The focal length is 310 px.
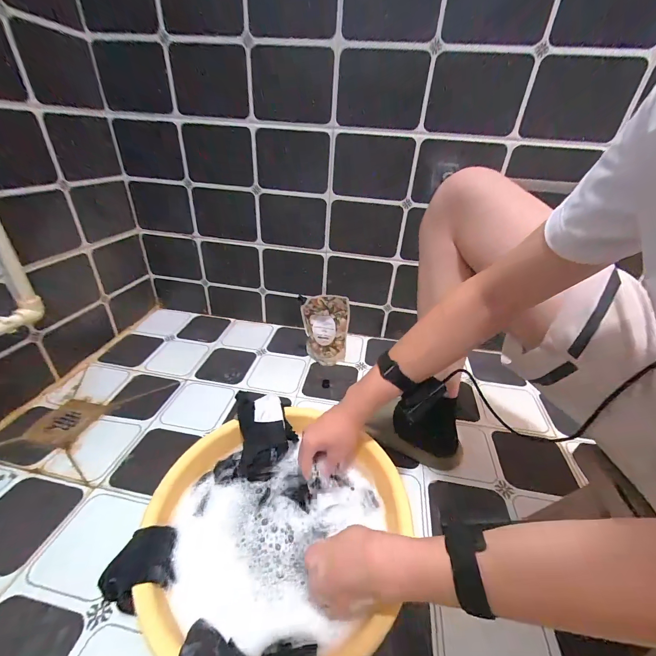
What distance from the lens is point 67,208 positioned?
0.745 m

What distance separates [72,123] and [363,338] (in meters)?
0.904

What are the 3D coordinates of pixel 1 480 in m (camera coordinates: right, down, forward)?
(-0.603, 0.282, 0.565)

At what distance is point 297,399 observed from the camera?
0.766 m

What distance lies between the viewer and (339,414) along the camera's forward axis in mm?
453

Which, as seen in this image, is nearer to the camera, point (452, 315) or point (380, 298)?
point (452, 315)

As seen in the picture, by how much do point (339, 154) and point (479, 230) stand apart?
1.174ft

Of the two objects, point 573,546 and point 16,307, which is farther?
point 16,307

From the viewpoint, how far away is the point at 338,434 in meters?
0.450

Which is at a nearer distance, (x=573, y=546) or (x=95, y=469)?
(x=573, y=546)

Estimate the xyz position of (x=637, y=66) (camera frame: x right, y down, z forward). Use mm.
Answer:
(578, -487, 571)

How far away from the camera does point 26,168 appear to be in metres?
0.659

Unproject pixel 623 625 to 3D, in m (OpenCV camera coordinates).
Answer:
(0.202, 0.203, 0.211)

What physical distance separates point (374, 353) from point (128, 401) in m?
0.685

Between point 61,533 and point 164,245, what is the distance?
75.1 centimetres

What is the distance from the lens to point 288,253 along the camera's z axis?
2.926 feet

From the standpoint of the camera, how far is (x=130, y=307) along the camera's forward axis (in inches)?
40.32

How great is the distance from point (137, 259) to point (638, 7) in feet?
4.161

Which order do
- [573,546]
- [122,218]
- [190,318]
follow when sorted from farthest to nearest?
[190,318] → [122,218] → [573,546]

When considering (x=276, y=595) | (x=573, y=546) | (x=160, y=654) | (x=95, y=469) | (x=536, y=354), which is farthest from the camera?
(x=95, y=469)

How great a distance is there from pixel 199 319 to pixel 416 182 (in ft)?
2.581

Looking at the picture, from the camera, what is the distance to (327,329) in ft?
2.680

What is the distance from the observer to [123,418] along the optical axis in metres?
0.707
